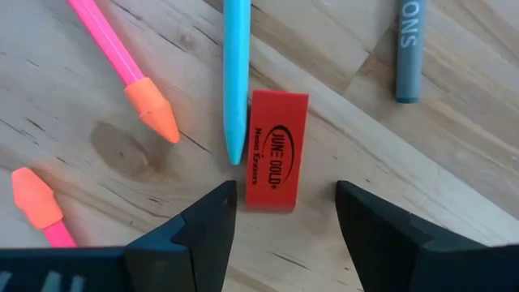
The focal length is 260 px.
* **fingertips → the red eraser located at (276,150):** 2.1 centimeters
